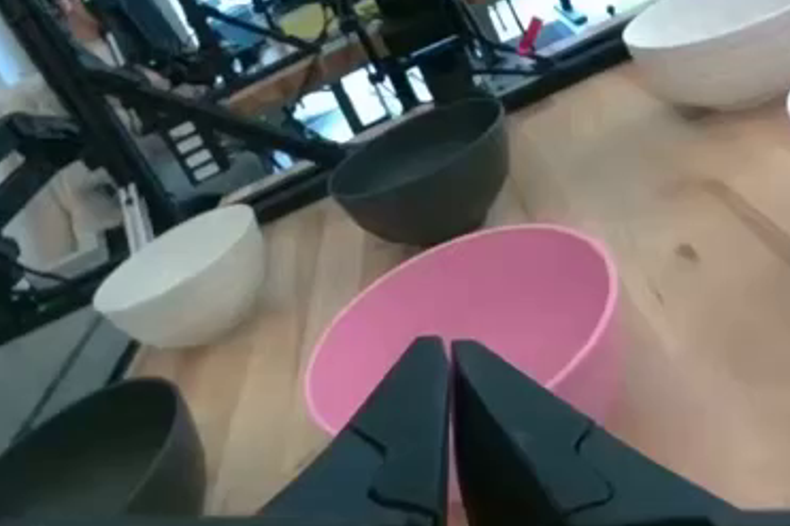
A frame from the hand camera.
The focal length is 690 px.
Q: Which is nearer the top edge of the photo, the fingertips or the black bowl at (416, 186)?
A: The black bowl at (416, 186) is closer to the top edge than the fingertips.
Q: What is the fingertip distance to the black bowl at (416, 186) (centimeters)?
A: The fingertips are 36.4 cm from the black bowl at (416, 186).
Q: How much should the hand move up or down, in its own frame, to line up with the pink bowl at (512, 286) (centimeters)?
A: The TCP, moving up or down in the end effector's frame to center on the pink bowl at (512, 286), needs to go 9.0 cm down.
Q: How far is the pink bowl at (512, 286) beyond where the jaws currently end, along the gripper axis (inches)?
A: 9.3 in along the approach axis.
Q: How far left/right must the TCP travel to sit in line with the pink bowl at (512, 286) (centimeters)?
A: Looks like 4.9 cm right.
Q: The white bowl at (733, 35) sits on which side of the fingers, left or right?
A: The answer is right.
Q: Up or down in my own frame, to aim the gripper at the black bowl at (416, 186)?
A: In the gripper's own frame, the vertical direction toward the black bowl at (416, 186) is down.
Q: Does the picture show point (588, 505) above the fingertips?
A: No.
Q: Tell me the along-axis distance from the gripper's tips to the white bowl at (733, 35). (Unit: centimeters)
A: That'd be 37.4 cm.
